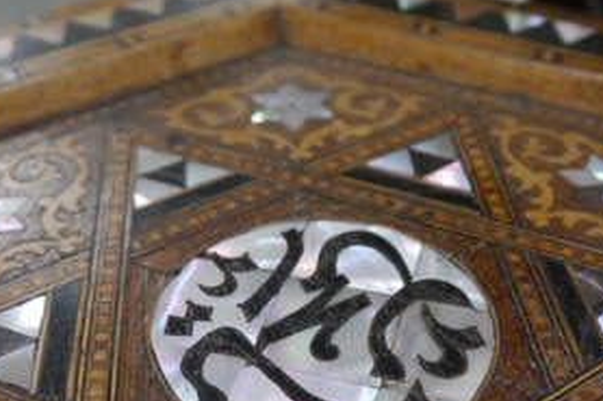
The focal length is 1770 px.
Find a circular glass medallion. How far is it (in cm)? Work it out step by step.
Pixel: (322, 337)
Endpoints: (152, 332), (491, 345)
Size in pixels = √((491 - 152)² + (345 - 332)²) = 339 px
Physical size ≈ 8.9 cm
Depth = focal length × physical size / size in pixels = 1770 × 8.9 / 339 = 46.5 cm
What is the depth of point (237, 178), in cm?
53.0
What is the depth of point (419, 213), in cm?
51.7
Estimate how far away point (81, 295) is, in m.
0.48
